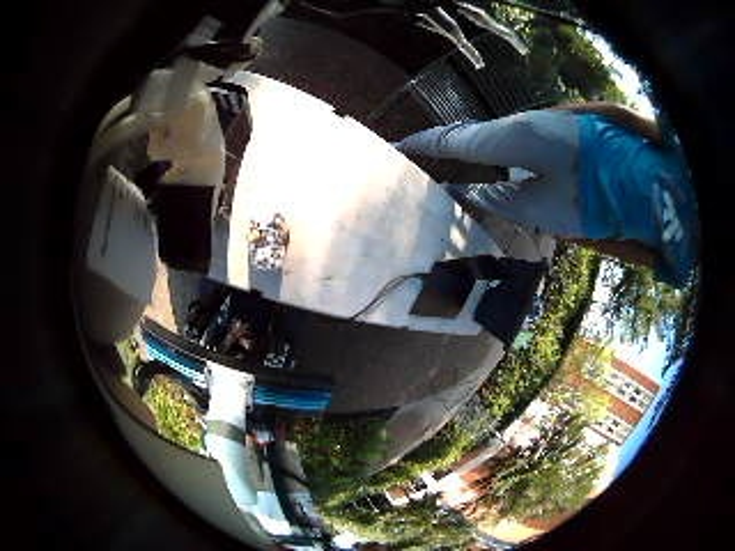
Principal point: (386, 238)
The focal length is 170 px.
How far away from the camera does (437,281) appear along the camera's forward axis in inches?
28.21

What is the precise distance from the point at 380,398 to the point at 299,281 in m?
1.907

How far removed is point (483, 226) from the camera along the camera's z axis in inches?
61.07

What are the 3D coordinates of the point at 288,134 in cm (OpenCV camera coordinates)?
(-25.5, -32.2, 36.8)

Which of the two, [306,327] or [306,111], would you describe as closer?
[306,111]

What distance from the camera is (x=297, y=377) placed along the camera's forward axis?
1.206 feet

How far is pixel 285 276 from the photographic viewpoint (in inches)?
18.46

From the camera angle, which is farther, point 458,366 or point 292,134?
point 458,366

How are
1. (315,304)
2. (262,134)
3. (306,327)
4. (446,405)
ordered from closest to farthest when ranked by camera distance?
1. (262,134)
2. (315,304)
3. (306,327)
4. (446,405)

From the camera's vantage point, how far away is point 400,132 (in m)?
0.991

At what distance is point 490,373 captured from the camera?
3203mm

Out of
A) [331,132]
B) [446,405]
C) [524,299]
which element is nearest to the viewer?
[331,132]

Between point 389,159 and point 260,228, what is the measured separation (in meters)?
0.422

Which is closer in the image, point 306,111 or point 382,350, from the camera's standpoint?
point 306,111

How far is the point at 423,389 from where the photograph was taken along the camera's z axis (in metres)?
1.917

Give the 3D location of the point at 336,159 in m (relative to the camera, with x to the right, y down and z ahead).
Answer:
(-0.132, -0.268, 0.445)

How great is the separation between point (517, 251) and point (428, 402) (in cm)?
265.3

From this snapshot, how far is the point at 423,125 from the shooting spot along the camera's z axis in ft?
3.415

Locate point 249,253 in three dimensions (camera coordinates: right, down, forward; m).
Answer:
(-0.370, -0.001, 0.405)

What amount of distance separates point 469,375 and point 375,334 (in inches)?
99.39

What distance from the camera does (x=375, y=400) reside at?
5.158 ft

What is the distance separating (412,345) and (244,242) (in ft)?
5.249

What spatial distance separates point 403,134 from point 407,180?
707mm
